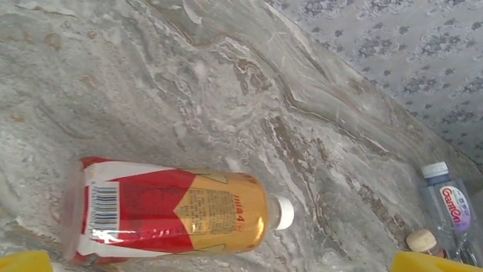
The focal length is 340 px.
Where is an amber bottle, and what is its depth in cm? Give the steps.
Pixel: (172, 217)
Endpoints: (176, 254), (180, 168)
Size in pixels = √((180 - 176)² + (254 - 168)²) = 86 px
Real size ≈ 5.6 cm
Distance = focal length × real size / size in pixels = 340 × 5.6 / 86 = 22.1 cm
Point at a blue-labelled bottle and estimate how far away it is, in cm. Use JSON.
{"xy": [448, 205], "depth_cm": 46.6}
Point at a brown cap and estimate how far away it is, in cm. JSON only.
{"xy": [423, 240], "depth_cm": 42.8}
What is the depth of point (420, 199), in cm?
50.6
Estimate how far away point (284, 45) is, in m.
0.445
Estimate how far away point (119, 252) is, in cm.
20.0
